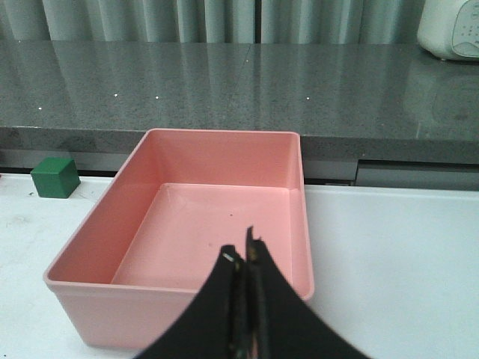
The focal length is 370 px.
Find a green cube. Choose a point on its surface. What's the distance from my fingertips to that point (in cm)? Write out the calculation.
Where the fingertips would meet: at (246, 271), depth ≈ 11.7 cm
Green cube: at (55, 177), depth ≈ 58.4 cm
Forward = object depth - fingertip depth = 58.4 - 11.7 = 46.7 cm
Right of the fingertips ≈ -28.8 cm
Down from the fingertips ≈ -2.1 cm
Total distance = sqrt(forward^2 + right^2 + down^2) = sqrt(46.7^2 + (-28.8)^2 + (-2.1)^2) = 54.9 cm
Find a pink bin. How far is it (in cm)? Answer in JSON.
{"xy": [187, 194], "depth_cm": 60.1}
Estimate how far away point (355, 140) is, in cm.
57.6
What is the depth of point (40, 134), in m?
0.624
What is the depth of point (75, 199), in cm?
60.3
